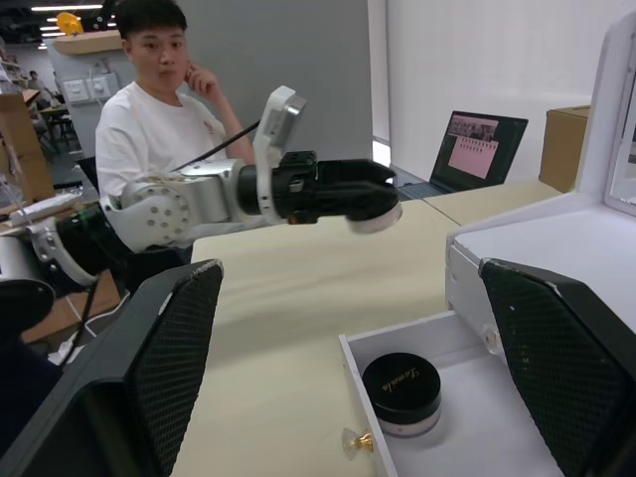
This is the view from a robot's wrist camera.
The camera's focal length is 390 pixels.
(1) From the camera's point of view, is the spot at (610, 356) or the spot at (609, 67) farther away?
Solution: The spot at (609, 67)
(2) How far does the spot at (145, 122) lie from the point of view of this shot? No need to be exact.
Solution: ~100 centimeters
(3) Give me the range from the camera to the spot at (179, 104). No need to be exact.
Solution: ~106 centimeters
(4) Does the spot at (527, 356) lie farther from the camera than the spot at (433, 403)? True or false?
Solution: False
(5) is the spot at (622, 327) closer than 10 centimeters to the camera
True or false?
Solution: True
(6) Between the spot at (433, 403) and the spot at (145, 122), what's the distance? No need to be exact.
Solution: ~99 centimeters
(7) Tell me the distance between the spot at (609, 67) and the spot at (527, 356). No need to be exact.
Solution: ~25 centimeters
